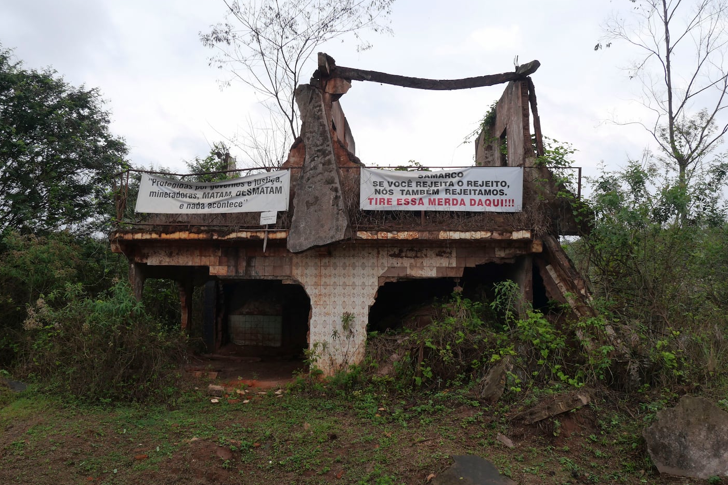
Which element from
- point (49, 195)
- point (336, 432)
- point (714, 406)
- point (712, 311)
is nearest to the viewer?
point (714, 406)

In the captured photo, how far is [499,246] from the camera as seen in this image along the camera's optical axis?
8.92 meters

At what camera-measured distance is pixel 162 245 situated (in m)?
9.58

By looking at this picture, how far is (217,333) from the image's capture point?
13453mm

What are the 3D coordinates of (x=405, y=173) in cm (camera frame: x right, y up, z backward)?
(72, 121, -887)

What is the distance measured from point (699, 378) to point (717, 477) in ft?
7.34

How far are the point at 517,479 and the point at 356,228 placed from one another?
4.84 m

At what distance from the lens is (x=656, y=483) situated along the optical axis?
5056 mm

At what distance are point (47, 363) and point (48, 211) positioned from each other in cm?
684

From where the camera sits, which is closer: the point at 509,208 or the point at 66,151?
the point at 509,208

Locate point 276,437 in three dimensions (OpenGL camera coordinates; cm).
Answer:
(-112, -251, -639)

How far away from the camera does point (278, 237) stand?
889 cm

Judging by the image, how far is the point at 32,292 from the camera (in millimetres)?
10875

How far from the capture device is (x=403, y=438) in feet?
20.1

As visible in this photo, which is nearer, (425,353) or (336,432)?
(336,432)

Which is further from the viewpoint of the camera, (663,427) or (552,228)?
(552,228)

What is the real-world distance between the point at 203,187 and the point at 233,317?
5617mm

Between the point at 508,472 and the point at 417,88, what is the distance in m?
7.23

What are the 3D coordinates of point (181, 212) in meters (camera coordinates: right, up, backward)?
(-3.44, 0.57, -9.40)

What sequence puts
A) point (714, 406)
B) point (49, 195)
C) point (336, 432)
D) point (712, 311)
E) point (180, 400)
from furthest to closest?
point (49, 195), point (712, 311), point (180, 400), point (336, 432), point (714, 406)

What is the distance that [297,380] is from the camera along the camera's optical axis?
8671 millimetres

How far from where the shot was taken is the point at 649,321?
317 inches

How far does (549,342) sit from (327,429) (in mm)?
3401
